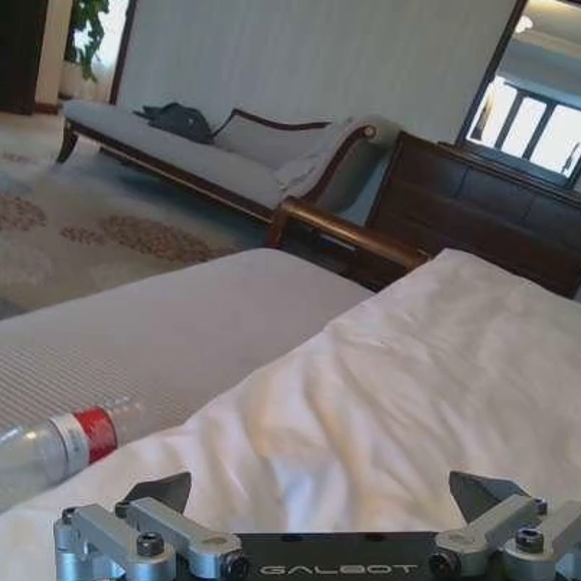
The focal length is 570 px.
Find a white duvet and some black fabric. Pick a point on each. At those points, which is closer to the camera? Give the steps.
White duvet: pixel (469, 368), depth ≈ 78.2 cm
Black fabric: pixel (178, 118), depth ≈ 337.4 cm
Compare the depths: 78.2 < 337.4
Answer: white duvet
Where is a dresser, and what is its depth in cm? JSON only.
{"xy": [443, 198], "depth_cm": 284.8}
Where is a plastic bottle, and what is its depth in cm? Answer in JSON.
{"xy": [33, 457], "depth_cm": 54.2}
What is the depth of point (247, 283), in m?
1.315
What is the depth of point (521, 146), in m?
3.020
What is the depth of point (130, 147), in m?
3.133
